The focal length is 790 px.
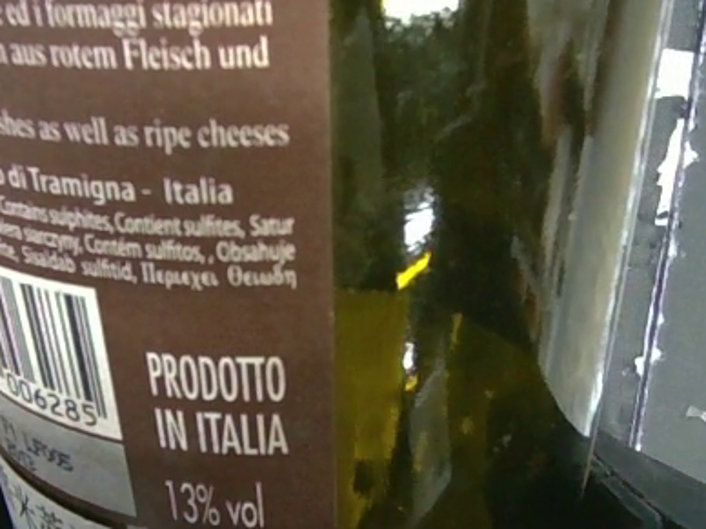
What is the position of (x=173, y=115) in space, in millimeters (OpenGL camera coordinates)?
(-12, 10, -52)

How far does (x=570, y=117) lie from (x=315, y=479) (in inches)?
1.41

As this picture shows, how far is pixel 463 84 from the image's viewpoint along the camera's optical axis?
0.06m

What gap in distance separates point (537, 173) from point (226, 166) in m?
0.03

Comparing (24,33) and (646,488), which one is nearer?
(24,33)

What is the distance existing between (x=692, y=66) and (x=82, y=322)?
191mm

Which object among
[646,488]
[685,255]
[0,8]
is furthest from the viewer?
[685,255]

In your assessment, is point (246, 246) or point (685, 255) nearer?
point (246, 246)

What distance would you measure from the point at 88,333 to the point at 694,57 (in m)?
0.19

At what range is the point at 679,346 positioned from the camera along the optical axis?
0.716 ft

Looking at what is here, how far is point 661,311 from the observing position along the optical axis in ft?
0.71

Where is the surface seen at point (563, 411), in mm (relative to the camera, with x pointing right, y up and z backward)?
(21, -15, -79)

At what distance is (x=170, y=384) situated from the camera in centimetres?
6.0

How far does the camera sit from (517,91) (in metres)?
0.06

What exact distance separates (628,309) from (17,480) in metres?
0.18

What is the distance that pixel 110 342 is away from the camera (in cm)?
5.9

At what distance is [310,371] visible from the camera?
0.06m

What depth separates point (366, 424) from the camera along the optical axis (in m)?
0.06

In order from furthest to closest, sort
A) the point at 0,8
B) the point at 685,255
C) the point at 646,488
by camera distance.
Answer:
the point at 685,255, the point at 646,488, the point at 0,8

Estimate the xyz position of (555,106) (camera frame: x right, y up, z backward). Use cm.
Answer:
(1.6, 1.2, -6.2)

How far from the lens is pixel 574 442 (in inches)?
3.31

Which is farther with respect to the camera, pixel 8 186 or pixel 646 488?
pixel 646 488
